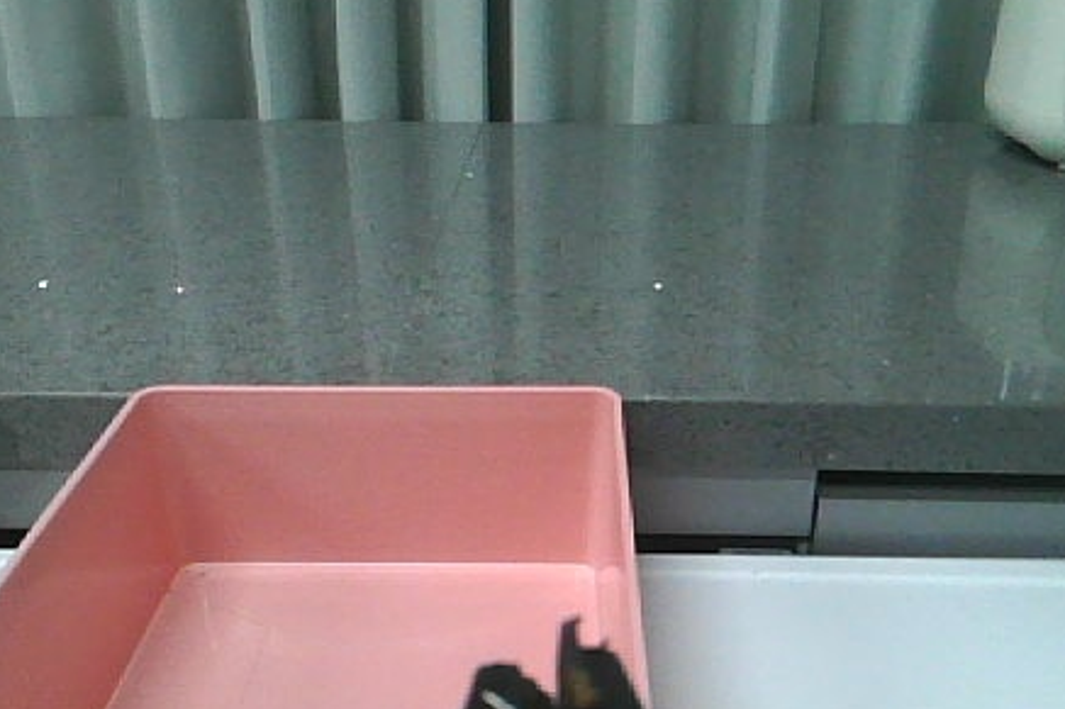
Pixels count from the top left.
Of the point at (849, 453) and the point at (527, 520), the point at (527, 520) is lower.
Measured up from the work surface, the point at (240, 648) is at 0.000 meters.
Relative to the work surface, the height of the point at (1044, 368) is 0.089 meters.
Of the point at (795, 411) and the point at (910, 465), the point at (795, 411) is higher.
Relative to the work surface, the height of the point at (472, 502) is 0.040 meters.
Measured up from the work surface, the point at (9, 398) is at 0.089 meters.
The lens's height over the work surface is 0.358 meters.
